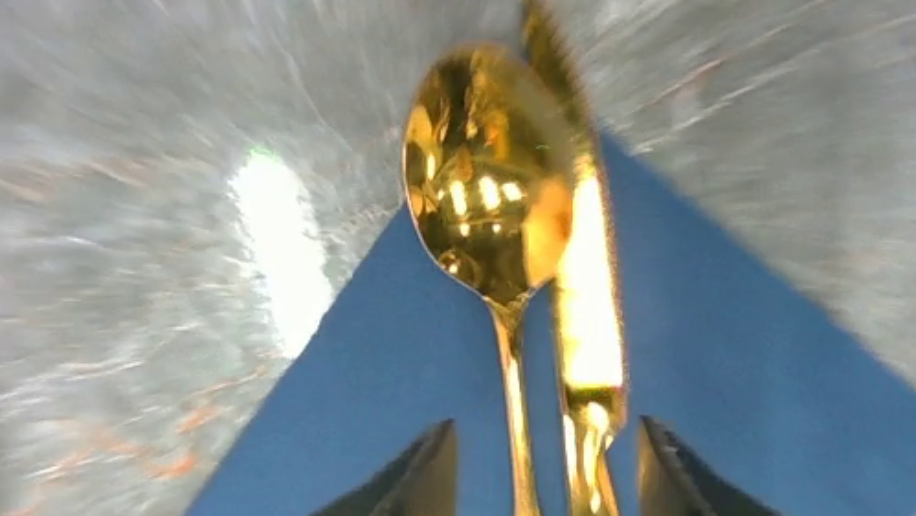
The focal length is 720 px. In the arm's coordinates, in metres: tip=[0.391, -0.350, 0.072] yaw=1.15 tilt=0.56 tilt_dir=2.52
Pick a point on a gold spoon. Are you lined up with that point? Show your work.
Gold spoon: at (489, 149)
Going straight down, the gripper lands at: (522, 346)
Offset right in the picture ~ -0.008 m
Offset up in the picture ~ 0.055 m
Picture right, in the arm's axes = (cos(yaw), sin(yaw)) = (cos(1.15), sin(1.15)) = (0.408, 0.913)
Picture up, in the arm's axes = (-sin(yaw), cos(yaw)) = (-0.913, 0.408)
Move = offset right * picture right + offset up * picture up = -0.008 * (0.408, 0.913) + 0.055 * (-0.913, 0.408) = (-0.053, 0.015) m
New position = tip + move = (0.391, -0.350) + (-0.053, 0.015) = (0.338, -0.335) m
Length of the move = sqrt((-0.053)**2 + 0.015**2) = 0.055 m
Lined up (within 0.02 m)? 0.055 >= 0.02, so no
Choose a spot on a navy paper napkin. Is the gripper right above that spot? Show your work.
Navy paper napkin: at (749, 373)
Going straight down, the gripper lands at: (522, 346)
Offset right in the picture ~ 0.069 m
Offset up in the picture ~ -0.013 m
Picture right, in the arm's axes = (cos(yaw), sin(yaw)) = (cos(1.15), sin(1.15)) = (0.408, 0.913)
Picture up, in the arm's axes = (-sin(yaw), cos(yaw)) = (-0.913, 0.408)
Move = offset right * picture right + offset up * picture up = 0.069 * (0.408, 0.913) + (-0.013) * (-0.913, 0.408) = (0.040, 0.058) m
New position = tip + move = (0.391, -0.350) + (0.040, 0.058) = (0.431, -0.292) m
Length of the move = sqrt(0.040**2 + 0.058**2) = 0.070 m
Lined up (within 0.02 m)? 0.070 >= 0.02, so no
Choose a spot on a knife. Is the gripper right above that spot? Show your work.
Knife: at (586, 305)
Going straight down, the gripper lands at: (522, 346)
Offset right in the picture ~ 0.018 m
Offset up in the picture ~ 0.011 m
Picture right, in the arm's axes = (cos(yaw), sin(yaw)) = (cos(1.15), sin(1.15)) = (0.408, 0.913)
Picture up, in the arm's axes = (-sin(yaw), cos(yaw)) = (-0.913, 0.408)
Move = offset right * picture right + offset up * picture up = 0.018 * (0.408, 0.913) + 0.011 * (-0.913, 0.408) = (-0.003, 0.021) m
New position = tip + move = (0.391, -0.350) + (-0.003, 0.021) = (0.388, -0.329) m
Length of the move = sqrt((-0.003)**2 + 0.021**2) = 0.021 m
Lined up (within 0.02 m)? 0.021 >= 0.02, so no
